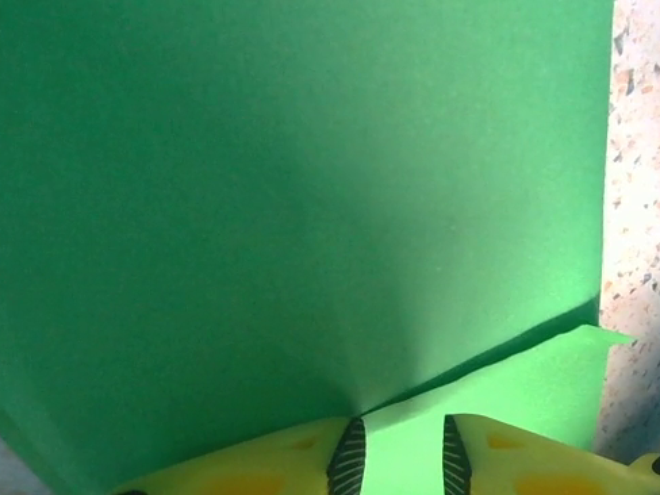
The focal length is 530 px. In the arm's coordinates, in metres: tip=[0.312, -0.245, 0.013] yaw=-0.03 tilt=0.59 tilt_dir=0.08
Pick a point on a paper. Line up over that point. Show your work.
Paper: pixel (283, 165)
Going straight down, the gripper lands at: (386, 426)
Gap right in the image ≈ -0.016 m
Gap up in the image ≈ 0.051 m
Image right, in the arm's axes = (cos(yaw), sin(yaw)) = (cos(-0.03), sin(-0.03)) = (1.000, -0.030)
Image up, in the arm's axes = (-sin(yaw), cos(yaw)) = (0.030, 1.000)
Move = gap right * image right + gap up * image up = -0.016 * (1.000, -0.030) + 0.051 * (0.030, 1.000) = (-0.014, 0.051) m
Goal = tip + move = (0.312, -0.245) + (-0.014, 0.051) = (0.298, -0.194) m
Distance to move = sqrt((-0.014)^2 + 0.051^2) = 0.053 m
Lined up already (within 0.02 m)? 0.053 >= 0.02, so no
